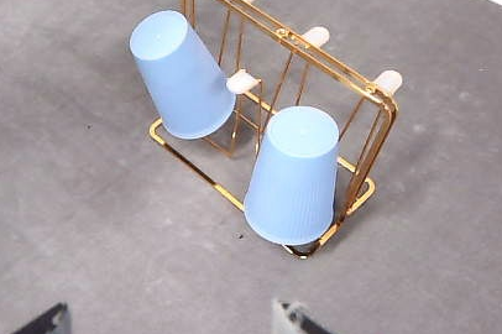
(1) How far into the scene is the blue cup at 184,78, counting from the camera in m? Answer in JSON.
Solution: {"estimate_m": 0.452}
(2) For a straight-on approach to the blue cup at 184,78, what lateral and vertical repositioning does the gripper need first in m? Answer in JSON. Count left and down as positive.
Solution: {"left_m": -0.004, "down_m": -0.008}
